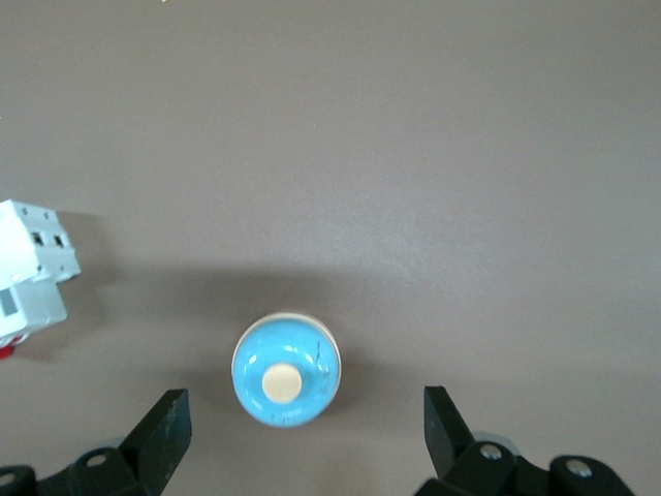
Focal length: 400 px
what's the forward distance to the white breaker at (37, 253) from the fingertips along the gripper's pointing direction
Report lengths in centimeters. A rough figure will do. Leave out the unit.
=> 5
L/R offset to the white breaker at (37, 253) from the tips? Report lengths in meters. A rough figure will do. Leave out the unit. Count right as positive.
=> -0.15
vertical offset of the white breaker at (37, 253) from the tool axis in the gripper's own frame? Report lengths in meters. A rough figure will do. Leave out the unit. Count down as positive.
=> -0.05
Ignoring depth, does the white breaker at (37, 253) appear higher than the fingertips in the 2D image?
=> yes
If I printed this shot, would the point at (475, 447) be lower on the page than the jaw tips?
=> yes
